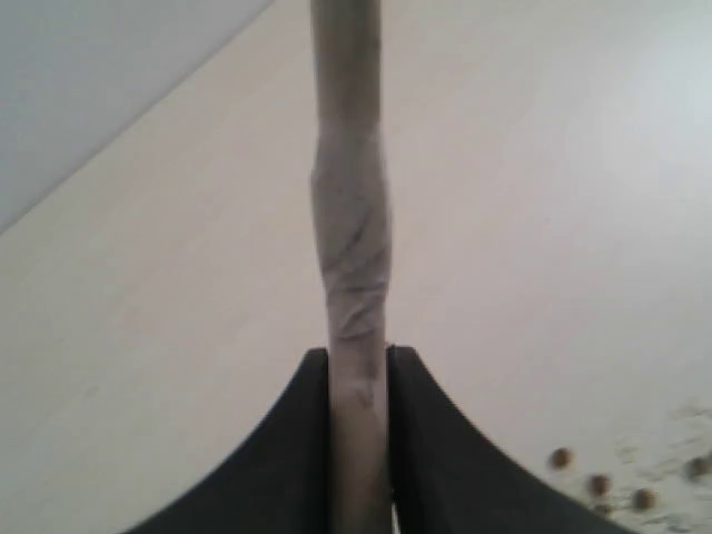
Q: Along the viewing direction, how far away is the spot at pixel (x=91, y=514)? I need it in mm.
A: Roughly 254 mm.
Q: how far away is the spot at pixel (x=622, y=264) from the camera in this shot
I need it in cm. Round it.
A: Roughly 30 cm.
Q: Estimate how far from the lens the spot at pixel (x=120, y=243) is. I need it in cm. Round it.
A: Roughly 32 cm.
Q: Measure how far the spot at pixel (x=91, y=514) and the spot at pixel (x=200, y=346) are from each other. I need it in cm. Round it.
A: Roughly 9 cm.
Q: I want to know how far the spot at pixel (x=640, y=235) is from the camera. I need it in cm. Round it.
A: Roughly 31 cm.
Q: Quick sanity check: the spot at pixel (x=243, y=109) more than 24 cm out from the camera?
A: Yes.
